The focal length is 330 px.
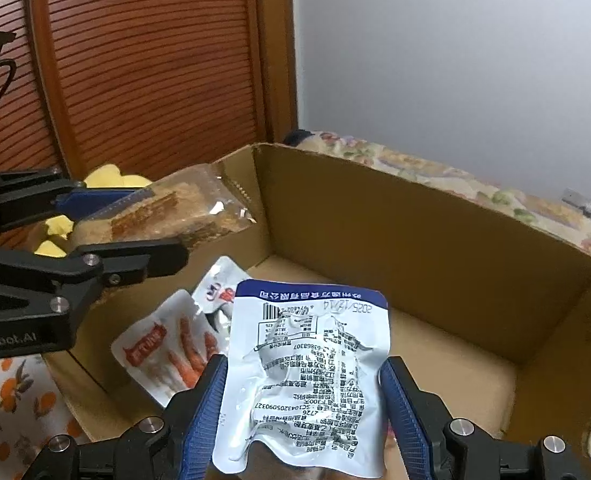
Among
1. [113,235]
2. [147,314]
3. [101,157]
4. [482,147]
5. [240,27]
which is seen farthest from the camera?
[482,147]

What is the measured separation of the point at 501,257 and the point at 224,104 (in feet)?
3.290

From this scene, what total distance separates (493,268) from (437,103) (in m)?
1.765

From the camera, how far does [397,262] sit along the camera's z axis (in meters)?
0.261

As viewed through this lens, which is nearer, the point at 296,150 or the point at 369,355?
the point at 369,355

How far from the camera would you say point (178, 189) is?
0.527ft

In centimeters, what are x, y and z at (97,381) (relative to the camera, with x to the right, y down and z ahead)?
(-15.8, 10.6, 20.9)

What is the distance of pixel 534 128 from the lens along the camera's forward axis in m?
1.352

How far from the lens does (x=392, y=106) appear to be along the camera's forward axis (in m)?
1.818

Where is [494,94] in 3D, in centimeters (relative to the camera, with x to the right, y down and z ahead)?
(103.4, -80.8, 140.5)

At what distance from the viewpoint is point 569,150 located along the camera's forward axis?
1.271 meters

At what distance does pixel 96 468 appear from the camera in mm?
56

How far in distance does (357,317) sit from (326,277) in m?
0.193

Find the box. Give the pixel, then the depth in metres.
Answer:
(422,243), 0.237 metres

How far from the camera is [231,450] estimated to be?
9.3 centimetres

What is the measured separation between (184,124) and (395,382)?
975mm

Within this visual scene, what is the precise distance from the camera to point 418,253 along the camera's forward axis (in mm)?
244

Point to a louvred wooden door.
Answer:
(126, 55)

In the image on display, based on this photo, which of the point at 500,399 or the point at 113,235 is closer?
the point at 113,235
